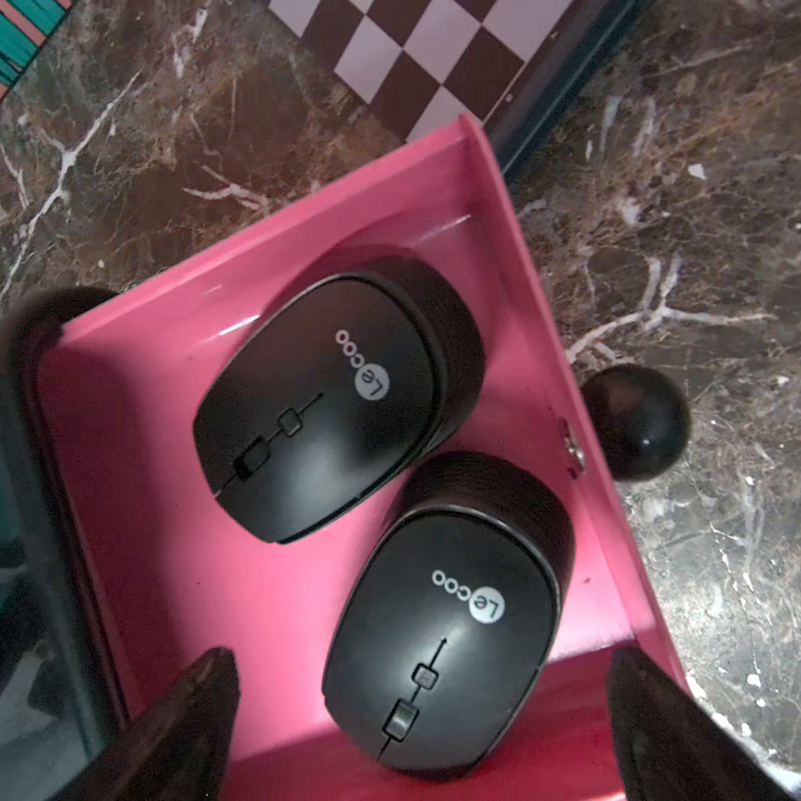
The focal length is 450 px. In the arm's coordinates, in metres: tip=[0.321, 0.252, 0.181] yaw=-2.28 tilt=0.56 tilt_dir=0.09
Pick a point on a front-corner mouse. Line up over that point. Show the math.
Front-corner mouse: at (448, 623)
Spot straight below the gripper: (465, 603)
Offset right in the picture ≈ -0.005 m
Offset up in the picture ≈ -0.007 m
Picture right, in the arm's axes = (cos(yaw), sin(yaw)) = (cos(-2.28), sin(-2.28)) = (-0.651, -0.759)
Picture up, in the arm's axes = (-sin(yaw), cos(yaw)) = (0.759, -0.651)
Move = offset right × picture right + offset up × picture up = -0.005 × (-0.651, -0.759) + (-0.007) × (0.759, -0.651) = (-0.002, 0.008) m
New position = tip + move = (0.321, 0.252) + (-0.002, 0.008) = (0.319, 0.260) m
Distance to move = √((-0.002)² + 0.008²) = 0.008 m
Already lined up (within 0.02 m)? 0.008 < 0.02, so yes
